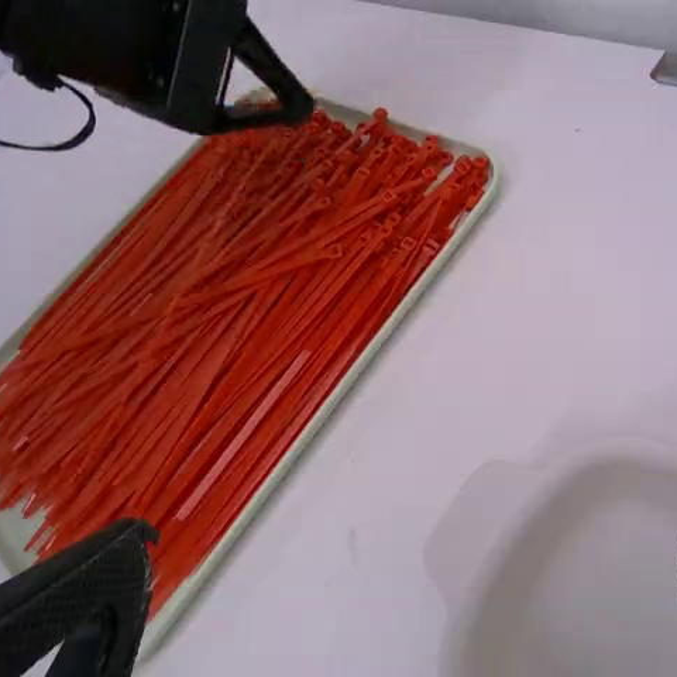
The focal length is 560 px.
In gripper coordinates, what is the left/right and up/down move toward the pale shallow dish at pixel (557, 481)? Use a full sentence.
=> It's 0.056 metres right and 0.076 metres down in the gripper's frame.
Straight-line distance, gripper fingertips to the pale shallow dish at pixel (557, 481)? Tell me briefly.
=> I'd put it at 0.144 metres.
